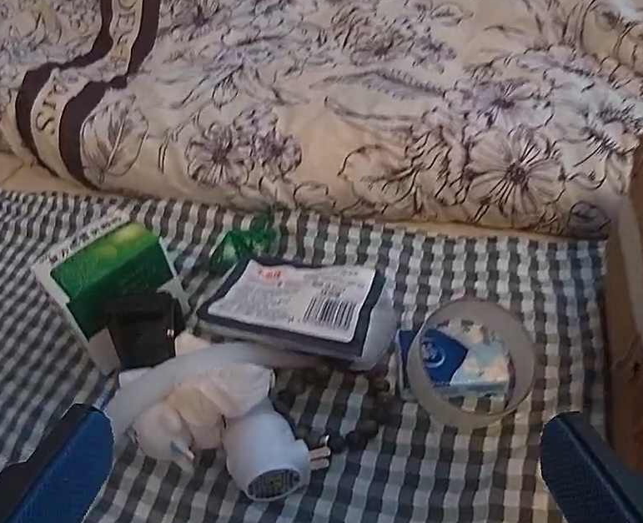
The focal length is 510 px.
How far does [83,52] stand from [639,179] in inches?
29.79

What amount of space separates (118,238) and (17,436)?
0.175 meters

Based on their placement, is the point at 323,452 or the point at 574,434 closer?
the point at 574,434

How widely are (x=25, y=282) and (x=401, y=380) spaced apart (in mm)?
384

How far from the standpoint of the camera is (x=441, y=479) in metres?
0.291

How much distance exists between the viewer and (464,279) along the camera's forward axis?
1.344 ft

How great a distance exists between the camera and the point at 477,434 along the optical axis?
0.307 meters

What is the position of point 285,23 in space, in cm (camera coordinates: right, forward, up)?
(-4.7, 61.8, 30.8)

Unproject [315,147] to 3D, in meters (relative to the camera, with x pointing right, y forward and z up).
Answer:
(-0.005, 0.462, 0.104)

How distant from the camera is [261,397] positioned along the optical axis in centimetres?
27.8

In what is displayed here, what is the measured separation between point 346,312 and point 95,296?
6.87 inches

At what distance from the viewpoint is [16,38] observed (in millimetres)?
665

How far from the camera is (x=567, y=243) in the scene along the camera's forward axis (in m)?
0.410

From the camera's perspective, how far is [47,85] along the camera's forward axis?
1.788ft

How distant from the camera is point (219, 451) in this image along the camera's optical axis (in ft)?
1.047

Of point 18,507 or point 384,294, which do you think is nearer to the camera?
point 18,507

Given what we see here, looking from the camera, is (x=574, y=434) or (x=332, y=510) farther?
(x=332, y=510)
